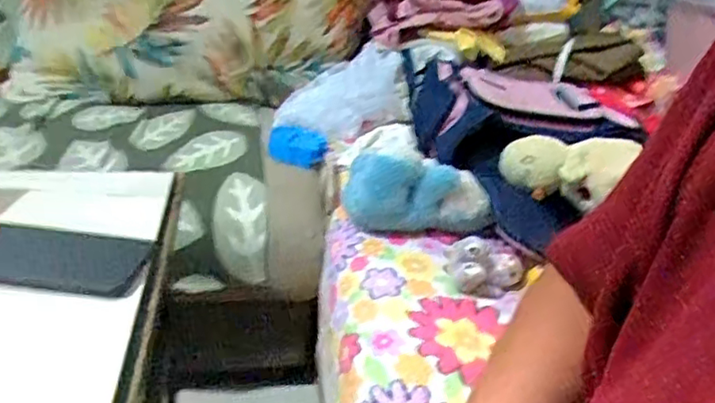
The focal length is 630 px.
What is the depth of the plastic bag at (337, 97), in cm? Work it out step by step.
Edge pixels: (267, 145), (403, 73)
True span ≈ 30.9 cm
Span in the image = sqrt((403 - 267)^2 + (145 - 73)^2) = 154 px
Depth = focal length * true span / span in the image = 630 * 30.9 / 154 = 126.4 cm
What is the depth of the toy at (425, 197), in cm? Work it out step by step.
Edge pixels: (340, 194), (488, 196)
True span ≈ 21.7 cm
Span in the image = sqrt((488 - 340)^2 + (196 - 194)^2) = 148 px
Depth = focal length * true span / span in the image = 630 * 21.7 / 148 = 92.4 cm
